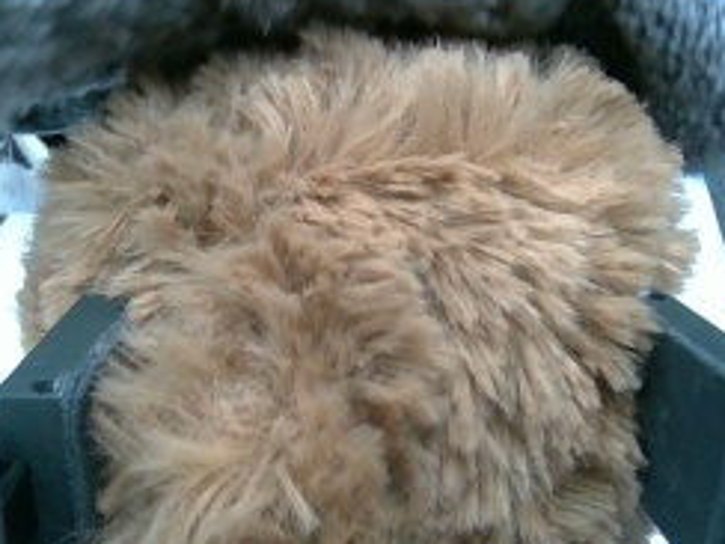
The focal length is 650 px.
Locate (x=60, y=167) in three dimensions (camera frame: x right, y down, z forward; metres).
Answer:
(-0.044, -0.015, 0.090)

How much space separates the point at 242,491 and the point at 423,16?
0.062 m

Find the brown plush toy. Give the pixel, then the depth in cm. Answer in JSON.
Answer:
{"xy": [352, 408], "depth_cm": 7.3}

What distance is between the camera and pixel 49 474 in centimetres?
6.8

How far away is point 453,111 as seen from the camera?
83mm

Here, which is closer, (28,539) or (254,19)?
(28,539)

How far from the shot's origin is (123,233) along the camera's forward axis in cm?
8.3

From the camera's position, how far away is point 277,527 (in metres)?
0.068

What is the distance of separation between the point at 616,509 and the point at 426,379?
1.30 inches

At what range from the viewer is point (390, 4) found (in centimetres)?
8.5

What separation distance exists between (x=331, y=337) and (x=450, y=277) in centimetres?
1.6

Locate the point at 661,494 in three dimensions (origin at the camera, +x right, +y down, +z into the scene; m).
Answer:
(0.037, 0.028, 0.084)

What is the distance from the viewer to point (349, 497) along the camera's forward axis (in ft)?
0.231

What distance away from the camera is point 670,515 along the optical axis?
0.082 metres

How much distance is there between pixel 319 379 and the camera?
73mm
